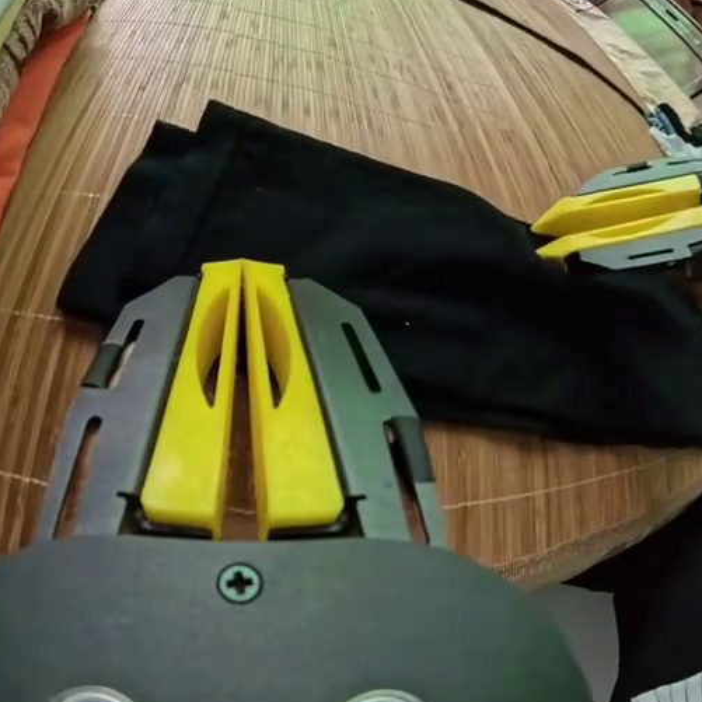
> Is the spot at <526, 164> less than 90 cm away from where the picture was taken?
yes
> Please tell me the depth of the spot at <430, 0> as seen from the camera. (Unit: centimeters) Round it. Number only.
53
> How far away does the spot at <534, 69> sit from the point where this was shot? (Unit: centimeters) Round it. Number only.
58
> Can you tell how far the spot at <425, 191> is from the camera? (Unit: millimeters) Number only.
283
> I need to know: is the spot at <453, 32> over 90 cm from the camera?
no
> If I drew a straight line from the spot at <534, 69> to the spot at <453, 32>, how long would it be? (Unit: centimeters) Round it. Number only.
20
